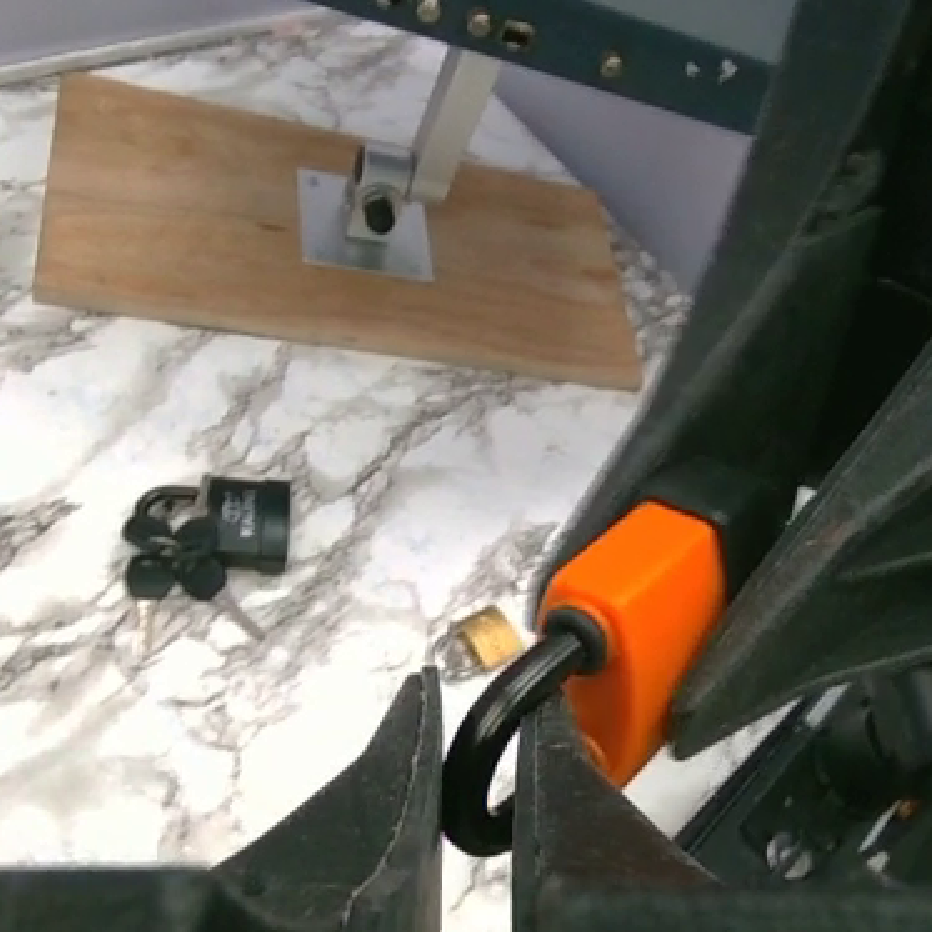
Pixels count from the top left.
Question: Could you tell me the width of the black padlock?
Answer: 41 millimetres

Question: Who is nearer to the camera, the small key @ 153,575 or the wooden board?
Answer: The small key

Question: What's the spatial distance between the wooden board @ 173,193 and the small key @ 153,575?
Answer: 309 millimetres

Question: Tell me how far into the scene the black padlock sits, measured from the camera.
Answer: 577 millimetres

